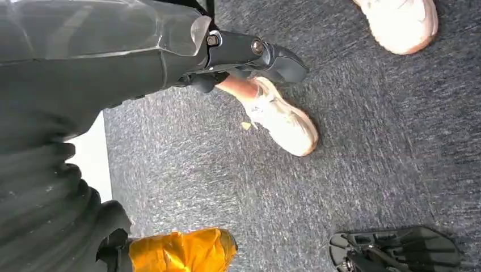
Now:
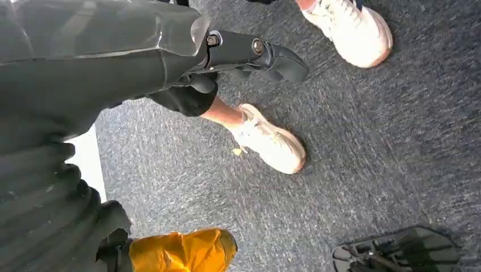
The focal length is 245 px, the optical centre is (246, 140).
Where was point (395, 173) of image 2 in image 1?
[410, 170]
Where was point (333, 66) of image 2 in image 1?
[363, 48]
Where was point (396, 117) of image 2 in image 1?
[422, 112]
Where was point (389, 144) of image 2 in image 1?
[409, 140]
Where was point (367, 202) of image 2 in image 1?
[374, 195]
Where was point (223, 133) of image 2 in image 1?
[233, 104]
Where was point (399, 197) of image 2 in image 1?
[409, 195]
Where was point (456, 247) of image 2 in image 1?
[459, 252]
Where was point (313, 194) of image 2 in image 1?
[319, 179]
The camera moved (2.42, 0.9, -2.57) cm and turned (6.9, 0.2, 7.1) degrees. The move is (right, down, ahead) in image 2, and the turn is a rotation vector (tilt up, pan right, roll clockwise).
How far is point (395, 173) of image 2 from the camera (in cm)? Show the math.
In image 1: (410, 170)
Lens distortion: small
With the camera's turn undone = (410, 170) rotated by (-6.9, -0.2, -7.1) degrees = (416, 179)
Shift in x = 416 - 395 = 21 px
Pixels from centre = 416 - 246 = 170 px
Depth = (focal length * move right - pixels from centre * move ahead) / shift = (245 * 2.42 - 170 * (-2.57)) / 21 = (592.9 - (-436.9)) / 21 = 1029.8 / 21 = 49.0 cm
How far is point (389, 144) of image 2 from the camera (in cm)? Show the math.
In image 1: (409, 140)
Lens distortion: small
With the camera's turn undone = (409, 140) rotated by (-6.9, -0.2, -7.1) degrees = (409, 149)
Shift in x = 409 - 389 = 20 px
Pixels from centre = 409 - 246 = 163 px
Depth = (focal length * move right - pixels from centre * move ahead) / shift = (245 * 2.42 - 163 * (-2.57)) / 20 = (592.9 - (-418.91)) / 20 = 1011.81 / 20 = 50.6 cm
